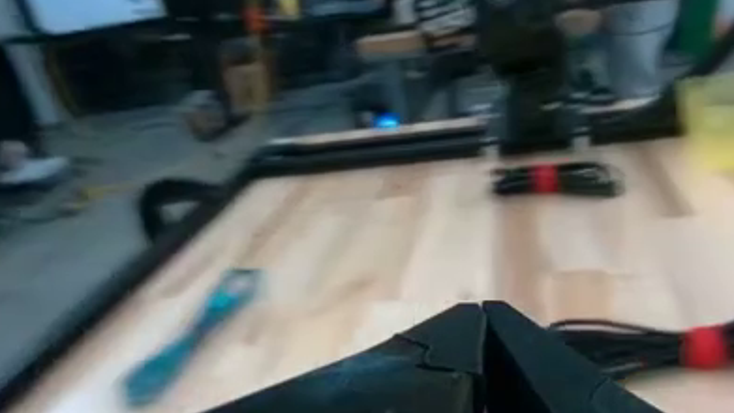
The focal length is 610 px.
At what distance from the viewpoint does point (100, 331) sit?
1.663 feet

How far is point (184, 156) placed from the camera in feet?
13.203

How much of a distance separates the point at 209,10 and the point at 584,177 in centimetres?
409.9

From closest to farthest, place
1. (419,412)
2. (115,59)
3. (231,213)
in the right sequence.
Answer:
(419,412) < (231,213) < (115,59)

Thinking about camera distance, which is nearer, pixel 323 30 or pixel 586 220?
pixel 586 220

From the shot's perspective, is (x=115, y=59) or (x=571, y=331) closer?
(x=571, y=331)

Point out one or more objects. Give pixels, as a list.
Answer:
- teal-blue cable (194, 331)

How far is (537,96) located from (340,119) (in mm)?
3337

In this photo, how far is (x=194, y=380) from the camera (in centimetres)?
41.9

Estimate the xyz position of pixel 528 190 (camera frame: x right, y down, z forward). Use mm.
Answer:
(163, -16, 600)

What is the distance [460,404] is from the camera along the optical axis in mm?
64

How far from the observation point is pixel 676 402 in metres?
0.308

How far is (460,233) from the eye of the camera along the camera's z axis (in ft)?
1.792

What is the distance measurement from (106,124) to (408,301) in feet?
17.222

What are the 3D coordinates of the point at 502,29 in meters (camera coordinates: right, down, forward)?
(0.119, -0.155, 0.527)

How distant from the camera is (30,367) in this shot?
1.498ft

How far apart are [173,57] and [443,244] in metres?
4.627

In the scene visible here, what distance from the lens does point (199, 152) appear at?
4.011 meters
